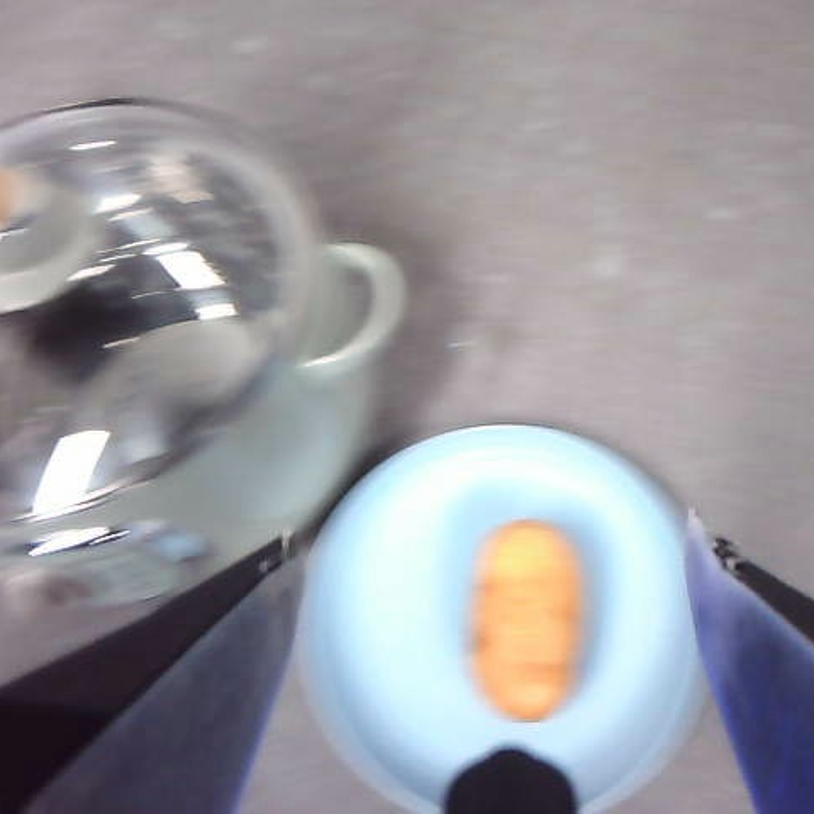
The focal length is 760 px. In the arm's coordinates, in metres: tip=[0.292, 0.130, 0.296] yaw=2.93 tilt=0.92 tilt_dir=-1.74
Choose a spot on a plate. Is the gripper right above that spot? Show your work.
Plate: at (385, 630)
Spot straight below the gripper: (523, 755)
Error right in the picture ≈ -0.071 m
Error up in the picture ≈ 0.060 m
Picture right, in the arm's axes = (cos(yaw), sin(yaw)) = (cos(2.93), sin(2.93)) = (-0.978, 0.210)
Picture up, in the arm's axes = (-sin(yaw), cos(yaw)) = (-0.210, -0.978)
Move = error right × picture right + error up × picture up = -0.071 × (-0.978, 0.210) + 0.060 × (-0.210, -0.978) = (0.057, -0.074) m
New position = tip + move = (0.292, 0.130) + (0.057, -0.074) = (0.349, 0.056) m
Length of the move = √(0.057² + (-0.074)²) = 0.093 m
Lined up (within 0.02 m)? 0.093 ≥ 0.02, so no
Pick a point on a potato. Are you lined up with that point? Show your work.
Potato: at (528, 616)
Spot straight below the gripper: (523, 755)
Error right in the picture ≈ 0.004 m
Error up in the picture ≈ 0.051 m
Picture right, in the arm's axes = (cos(yaw), sin(yaw)) = (cos(2.93), sin(2.93)) = (-0.978, 0.210)
Picture up, in the arm's axes = (-sin(yaw), cos(yaw)) = (-0.210, -0.978)
Move = error right × picture right + error up × picture up = 0.004 × (-0.978, 0.210) + 0.051 × (-0.210, -0.978) = (-0.015, -0.049) m
New position = tip + move = (0.292, 0.130) + (-0.015, -0.049) = (0.277, 0.081) m
Length of the move = √((-0.015)² + (-0.049)²) = 0.051 m
Lined up (within 0.02 m)? 0.051 ≥ 0.02, so no
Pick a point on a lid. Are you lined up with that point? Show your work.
Lid: at (97, 324)
Spot straight below the gripper: (523, 755)
Error right in the picture ≈ -0.255 m
Error up in the picture ≈ 0.237 m
Picture right, in the arm's axes = (cos(yaw), sin(yaw)) = (cos(2.93), sin(2.93)) = (-0.978, 0.210)
Picture up, in the arm's axes = (-sin(yaw), cos(yaw)) = (-0.210, -0.978)
Move = error right × picture right + error up × picture up = -0.255 × (-0.978, 0.210) + 0.237 × (-0.210, -0.978) = (0.200, -0.285) m
New position = tip + move = (0.292, 0.130) + (0.200, -0.285) = (0.492, -0.155) m
Length of the move = √(0.200² + (-0.285)²) = 0.348 m
Lined up (within 0.02 m)? 0.348 ≥ 0.02, so no
